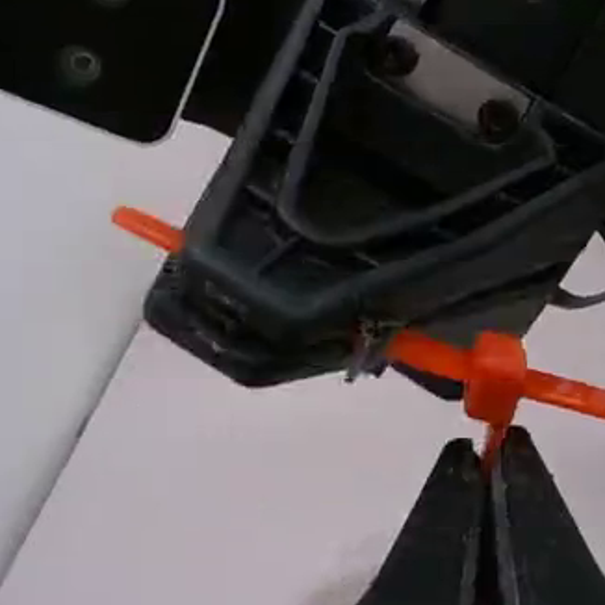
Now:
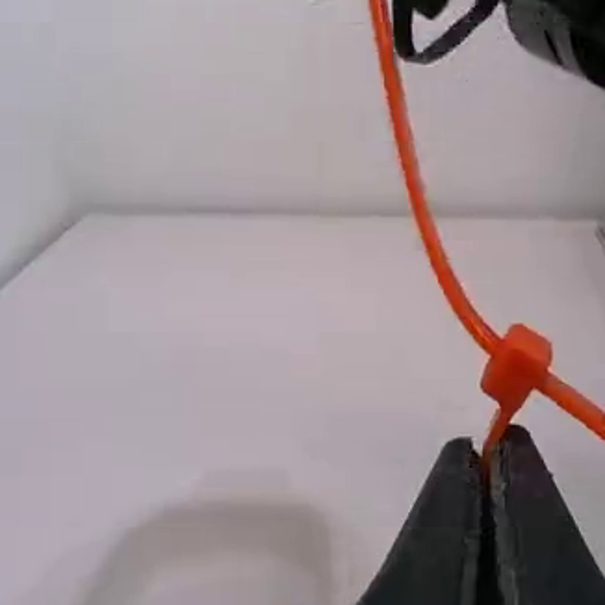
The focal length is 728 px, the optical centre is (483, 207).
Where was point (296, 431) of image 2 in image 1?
[405, 479]
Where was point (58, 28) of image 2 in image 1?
[76, 147]
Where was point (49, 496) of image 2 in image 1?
[207, 595]
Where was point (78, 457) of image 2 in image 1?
[221, 552]
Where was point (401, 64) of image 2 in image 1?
hidden
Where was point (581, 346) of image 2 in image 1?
out of view
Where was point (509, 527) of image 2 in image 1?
on the gripper
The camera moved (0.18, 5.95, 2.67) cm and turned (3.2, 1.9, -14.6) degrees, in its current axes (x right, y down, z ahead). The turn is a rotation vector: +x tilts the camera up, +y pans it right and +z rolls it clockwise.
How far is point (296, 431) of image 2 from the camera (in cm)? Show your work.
Same point in image 1: (405, 479)
Lens distortion: small
Corrected for the turn = (405, 479) rotated by (-3.2, -1.9, 14.6) degrees = (305, 495)
Disparity in y = 495 - 431 = 64 px
Pixels from centre = 495 - 207 = 288 px
Depth = (focal length × move down - pixels from centre × move ahead) / disparity = (728 × 5.95 - 288 × 2.67) / 64 = (4331.6 - 768.96) / 64 = 3562.64 / 64 = 55.7 cm
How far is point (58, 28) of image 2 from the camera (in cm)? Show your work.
Same point in image 1: (76, 147)
Lens distortion: small
Corrected for the turn = (76, 147) rotated by (-3.2, -1.9, 14.6) degrees = (71, 82)
Disparity in y = 82 - 28 = 54 px
Pixels from centre = 82 - 207 = -125 px
Depth = (focal length × move down - pixels from centre × move ahead) / disparity = (728 × 5.95 - (-125) × 2.67) / 54 = (4331.6 - (-333.75)) / 54 = 4665.35 / 54 = 86.4 cm
